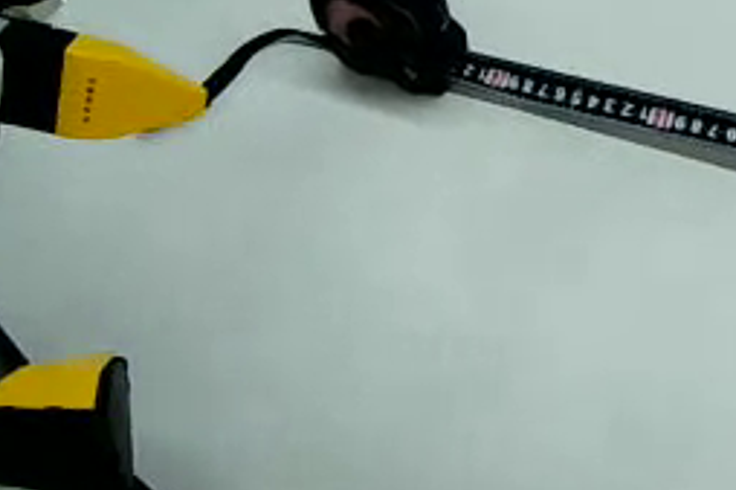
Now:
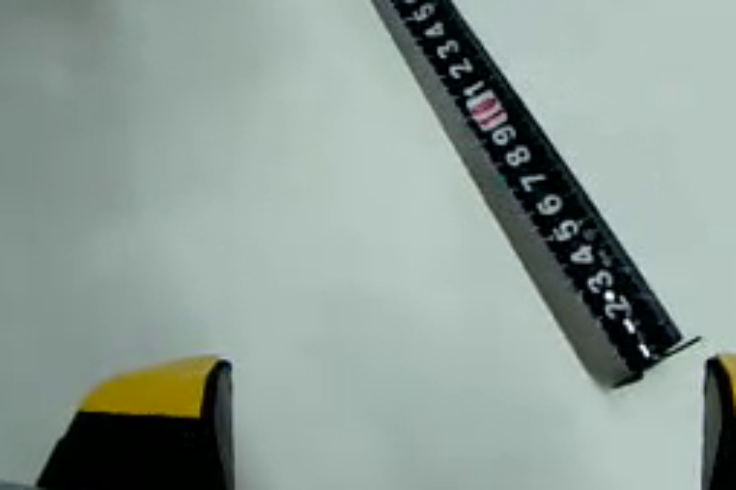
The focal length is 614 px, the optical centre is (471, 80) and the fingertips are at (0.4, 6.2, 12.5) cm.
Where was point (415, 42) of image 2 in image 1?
[590, 113]
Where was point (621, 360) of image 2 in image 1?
out of view
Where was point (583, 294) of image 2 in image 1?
out of view
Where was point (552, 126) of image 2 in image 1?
[698, 96]
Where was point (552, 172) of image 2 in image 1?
[719, 119]
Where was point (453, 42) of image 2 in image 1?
[609, 99]
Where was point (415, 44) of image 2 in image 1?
[591, 115]
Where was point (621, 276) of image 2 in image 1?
out of view
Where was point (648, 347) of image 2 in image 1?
out of view
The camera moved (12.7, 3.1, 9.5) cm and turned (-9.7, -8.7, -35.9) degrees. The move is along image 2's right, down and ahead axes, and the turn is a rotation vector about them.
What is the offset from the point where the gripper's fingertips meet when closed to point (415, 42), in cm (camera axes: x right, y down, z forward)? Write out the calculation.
In image 1: (590, 113)
Lens distortion: small
With the camera's turn undone = (590, 113) rotated by (9.7, 8.7, 35.9) degrees = (672, 110)
Disparity in x = 672 - 415 = 257 px
Pixels from centre = 672 - 471 = 201 px
Depth = (focal length * move right - pixels from centre * move ahead) / disparity = (614 * 12.7 - 201 * 9.5) / 257 = (7797.8 - 1909.5) / 257 = 5888.3 / 257 = 22.9 cm
Right of the camera = (x - centre x) * depth / focal length = (415 - 471) * 22.9 / 614 = -2.1 cm
Down from the camera = (y - centre y) * depth / focal length = (42 - 80) * 22.9 / 614 = -1.4 cm
From the fingertips = (right, down, depth) - fingertips = (-2.1, -1.4, 22.9) - (0.4, 6.2, 12.5) = (-2.5, -7.6, 10.4) cm
Would the fingertips close on that exact spot? no
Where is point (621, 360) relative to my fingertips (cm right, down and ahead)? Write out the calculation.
In image 1: out of view, so can't triangulate
Depth by eye: about 16.6 cm
Right of the camera: about 4.5 cm
Down from the camera: about 8.4 cm
From the fingertips = (right, down, depth) - fingertips = (4.5, 8.4, 16.6) - (0.4, 6.2, 12.5) = (4.1, 2.2, 4.1) cm
Would the fingertips close on that exact spot? no
